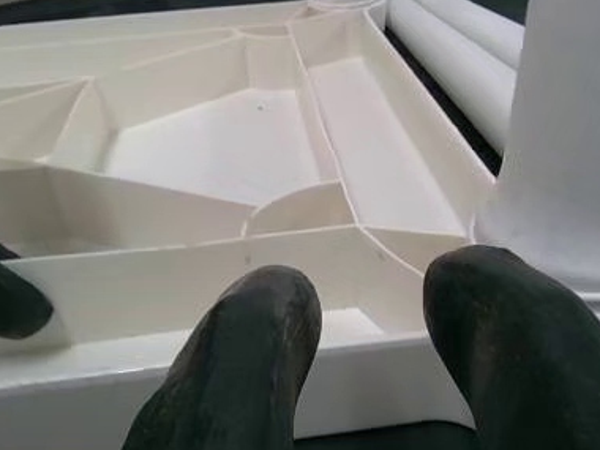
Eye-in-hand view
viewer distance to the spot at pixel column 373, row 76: 377 mm
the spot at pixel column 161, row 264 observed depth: 191 mm
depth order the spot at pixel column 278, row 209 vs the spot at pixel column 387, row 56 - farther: the spot at pixel column 387, row 56
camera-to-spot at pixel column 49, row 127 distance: 334 mm
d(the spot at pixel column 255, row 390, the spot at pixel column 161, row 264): 132 mm
